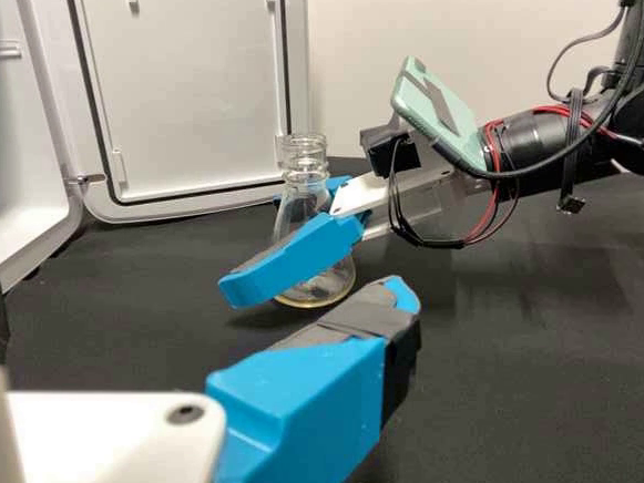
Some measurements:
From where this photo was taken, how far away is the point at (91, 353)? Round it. The camera is 35cm from the point at (91, 353).
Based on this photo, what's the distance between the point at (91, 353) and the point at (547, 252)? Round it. About 41cm, straight-line.
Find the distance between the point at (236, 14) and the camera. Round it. I'd estimate 52cm.
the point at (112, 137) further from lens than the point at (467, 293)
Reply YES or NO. YES
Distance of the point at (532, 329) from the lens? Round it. Around 37cm.
